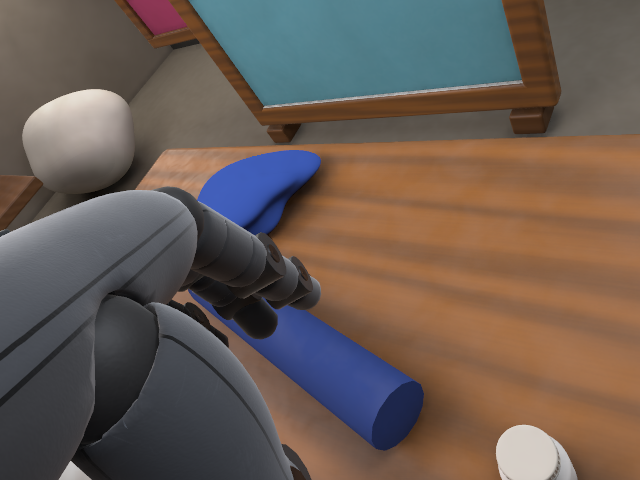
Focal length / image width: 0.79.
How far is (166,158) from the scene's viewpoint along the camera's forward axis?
0.927 metres

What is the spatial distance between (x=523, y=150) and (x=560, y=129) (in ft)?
3.836

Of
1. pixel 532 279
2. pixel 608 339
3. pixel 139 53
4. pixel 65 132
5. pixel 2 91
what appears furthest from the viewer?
pixel 139 53

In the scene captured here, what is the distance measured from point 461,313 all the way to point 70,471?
370mm

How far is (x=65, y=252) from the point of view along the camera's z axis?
0.272ft

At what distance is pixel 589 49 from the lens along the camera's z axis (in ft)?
5.573

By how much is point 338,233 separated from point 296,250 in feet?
0.185

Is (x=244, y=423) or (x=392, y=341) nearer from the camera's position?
(x=244, y=423)

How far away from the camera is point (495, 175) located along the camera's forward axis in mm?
533

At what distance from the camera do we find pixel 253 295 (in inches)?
8.16

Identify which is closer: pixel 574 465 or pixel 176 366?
pixel 176 366

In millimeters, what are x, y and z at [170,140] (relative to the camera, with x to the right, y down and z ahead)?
(-831, -553, 2839)

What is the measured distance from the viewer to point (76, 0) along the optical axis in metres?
3.181

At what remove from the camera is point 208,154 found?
860mm

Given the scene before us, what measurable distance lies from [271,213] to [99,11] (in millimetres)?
3314

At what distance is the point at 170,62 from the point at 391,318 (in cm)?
357.4

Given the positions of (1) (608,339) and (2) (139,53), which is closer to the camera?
(1) (608,339)

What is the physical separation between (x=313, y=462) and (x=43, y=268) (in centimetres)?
41.0

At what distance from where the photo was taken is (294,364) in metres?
0.443

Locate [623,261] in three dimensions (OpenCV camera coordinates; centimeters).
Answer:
(24.6, 1.7, 41.5)

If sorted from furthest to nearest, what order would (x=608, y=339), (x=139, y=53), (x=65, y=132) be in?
(x=139, y=53) → (x=65, y=132) → (x=608, y=339)

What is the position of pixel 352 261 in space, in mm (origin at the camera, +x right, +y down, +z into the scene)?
(35, 23, 557)

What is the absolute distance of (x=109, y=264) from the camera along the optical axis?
0.088 meters
